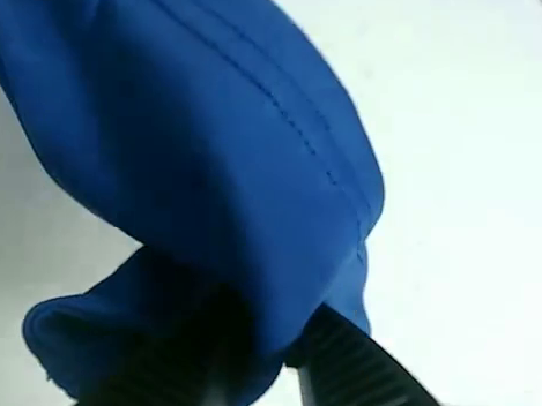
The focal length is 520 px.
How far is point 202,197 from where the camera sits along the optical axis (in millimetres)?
122

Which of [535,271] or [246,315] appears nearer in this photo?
[246,315]

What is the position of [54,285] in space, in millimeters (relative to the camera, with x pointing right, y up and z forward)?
(-116, -45, 284)

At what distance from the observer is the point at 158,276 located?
14.7cm

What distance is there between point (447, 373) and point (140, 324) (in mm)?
237

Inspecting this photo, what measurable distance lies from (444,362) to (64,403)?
0.720 ft

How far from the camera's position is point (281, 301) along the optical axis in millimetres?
123

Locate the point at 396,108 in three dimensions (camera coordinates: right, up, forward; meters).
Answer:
(0.084, 0.063, 0.346)

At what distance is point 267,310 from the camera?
0.123 meters

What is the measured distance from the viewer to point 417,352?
0.314m

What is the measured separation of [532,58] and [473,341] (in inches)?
8.26

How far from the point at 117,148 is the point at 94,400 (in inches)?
2.25

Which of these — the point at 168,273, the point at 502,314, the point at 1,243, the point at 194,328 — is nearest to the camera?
the point at 194,328

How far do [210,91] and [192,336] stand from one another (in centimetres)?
5.4

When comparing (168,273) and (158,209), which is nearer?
(158,209)

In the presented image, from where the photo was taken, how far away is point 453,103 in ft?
1.167

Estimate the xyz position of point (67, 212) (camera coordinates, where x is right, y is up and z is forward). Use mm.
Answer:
(-112, -6, 294)

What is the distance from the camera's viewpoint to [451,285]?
0.327 meters

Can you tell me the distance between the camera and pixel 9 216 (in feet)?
0.944

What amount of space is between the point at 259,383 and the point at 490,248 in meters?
0.253

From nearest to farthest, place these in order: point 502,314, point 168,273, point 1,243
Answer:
point 168,273, point 1,243, point 502,314

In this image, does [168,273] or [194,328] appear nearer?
[194,328]

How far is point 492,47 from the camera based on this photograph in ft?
1.219
